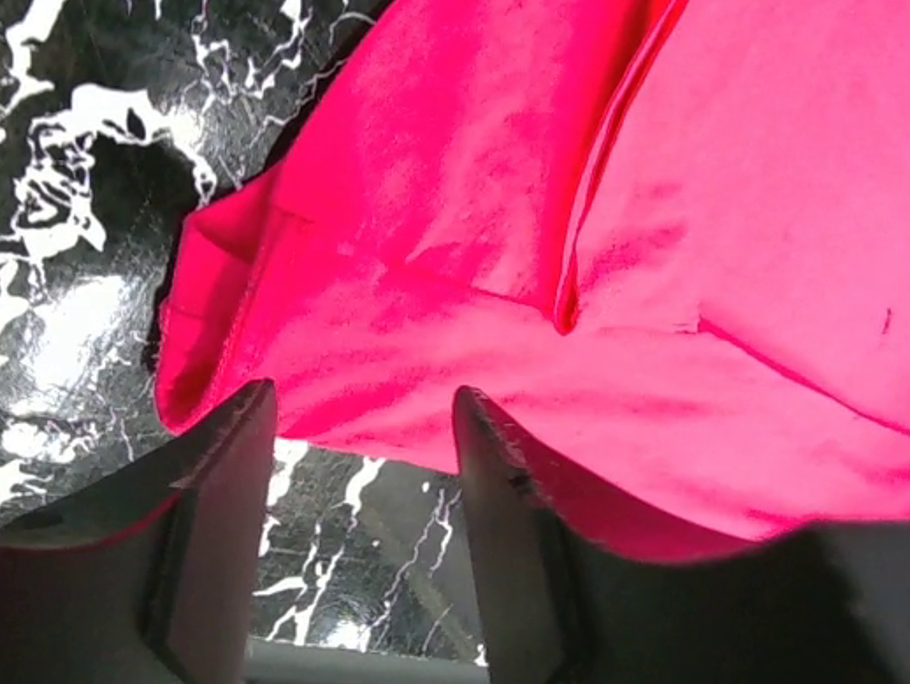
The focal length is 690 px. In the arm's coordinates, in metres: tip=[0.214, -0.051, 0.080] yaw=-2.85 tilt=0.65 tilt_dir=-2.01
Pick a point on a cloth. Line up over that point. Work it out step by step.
Cloth: pixel (610, 183)
Going straight down, the gripper lands at: (276, 310)
Gap right in the picture: about 0.127 m
Gap up in the picture: about 0.026 m
Picture right, in the arm's axes = (cos(yaw), sin(yaw)) = (cos(-2.85), sin(-2.85)) = (-0.958, -0.287)
Picture up, in the arm's axes = (-sin(yaw), cos(yaw)) = (0.287, -0.958)
Move = gap right * picture right + gap up * picture up = 0.127 * (-0.958, -0.287) + 0.026 * (0.287, -0.958) = (-0.114, -0.061) m
New position = tip + move = (0.214, -0.051) + (-0.114, -0.061) = (0.100, -0.112) m
Distance to move = sqrt((-0.114)^2 + (-0.061)^2) = 0.129 m
Lined up to begin with (within 0.02 m)? 0.129 >= 0.02, so no
